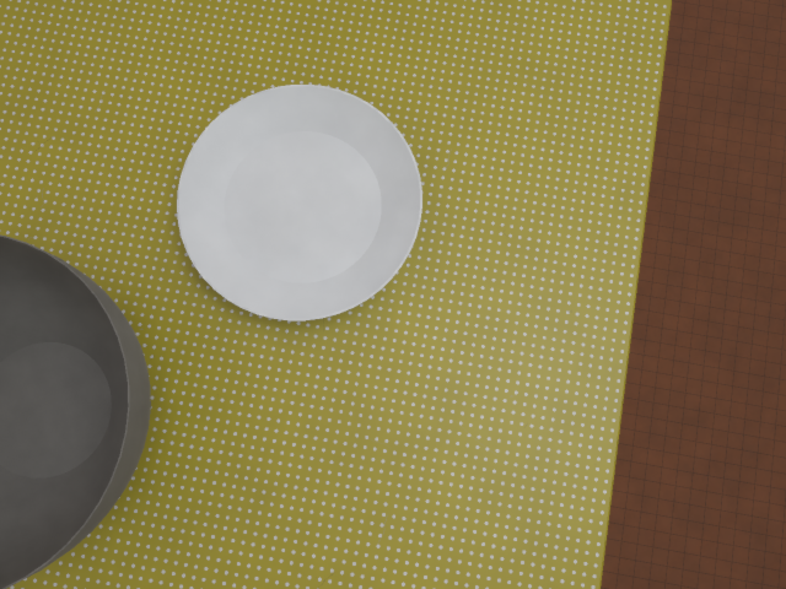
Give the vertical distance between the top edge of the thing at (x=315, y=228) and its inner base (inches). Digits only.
0.8
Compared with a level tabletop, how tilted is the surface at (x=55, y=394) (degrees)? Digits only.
0
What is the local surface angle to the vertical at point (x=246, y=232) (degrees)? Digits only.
90
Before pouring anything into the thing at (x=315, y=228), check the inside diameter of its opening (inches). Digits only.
8.1
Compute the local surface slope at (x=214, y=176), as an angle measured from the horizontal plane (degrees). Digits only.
29
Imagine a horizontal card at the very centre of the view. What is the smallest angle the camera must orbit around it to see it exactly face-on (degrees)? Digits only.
9
